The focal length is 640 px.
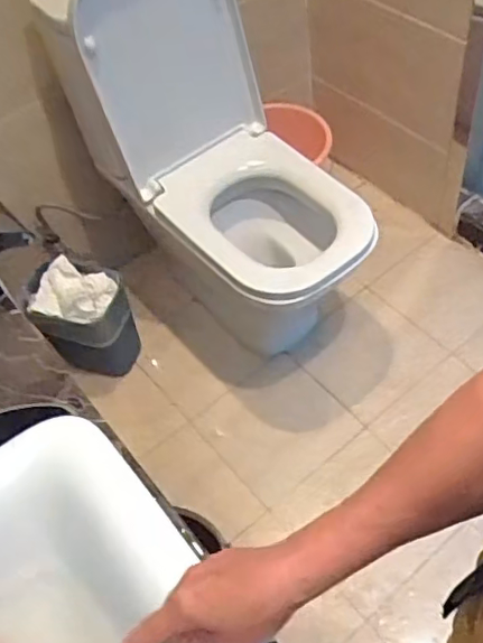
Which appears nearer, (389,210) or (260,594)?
(260,594)

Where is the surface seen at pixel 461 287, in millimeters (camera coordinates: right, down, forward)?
(493, -77, 1425)

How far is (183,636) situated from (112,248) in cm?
108.2

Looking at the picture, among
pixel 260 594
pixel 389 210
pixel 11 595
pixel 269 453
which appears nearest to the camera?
pixel 260 594

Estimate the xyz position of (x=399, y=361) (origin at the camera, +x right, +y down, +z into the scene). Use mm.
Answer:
(344, 86, 1383)

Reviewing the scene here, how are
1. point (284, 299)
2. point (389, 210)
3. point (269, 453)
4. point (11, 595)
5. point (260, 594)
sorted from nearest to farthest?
point (260, 594)
point (11, 595)
point (284, 299)
point (269, 453)
point (389, 210)

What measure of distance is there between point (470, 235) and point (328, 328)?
0.394m

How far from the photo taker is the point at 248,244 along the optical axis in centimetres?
130.1

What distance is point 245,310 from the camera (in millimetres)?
1423

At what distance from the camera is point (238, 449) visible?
1.323 metres

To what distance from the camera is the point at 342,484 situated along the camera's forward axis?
127.2 cm

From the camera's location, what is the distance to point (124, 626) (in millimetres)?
585

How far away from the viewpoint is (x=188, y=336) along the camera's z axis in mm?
1455

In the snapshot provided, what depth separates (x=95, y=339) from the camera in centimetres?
133.7

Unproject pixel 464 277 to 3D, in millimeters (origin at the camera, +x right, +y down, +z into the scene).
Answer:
(504, -100, 1435)

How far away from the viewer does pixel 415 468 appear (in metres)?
0.430

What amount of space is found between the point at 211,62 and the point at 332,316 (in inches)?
22.88

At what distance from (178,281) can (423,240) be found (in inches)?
22.73

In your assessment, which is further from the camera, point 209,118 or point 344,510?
point 209,118

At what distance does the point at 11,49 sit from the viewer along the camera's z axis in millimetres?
1040

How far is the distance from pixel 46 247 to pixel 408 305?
0.795 m

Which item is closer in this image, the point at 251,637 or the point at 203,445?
the point at 251,637

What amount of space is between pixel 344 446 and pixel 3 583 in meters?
0.819
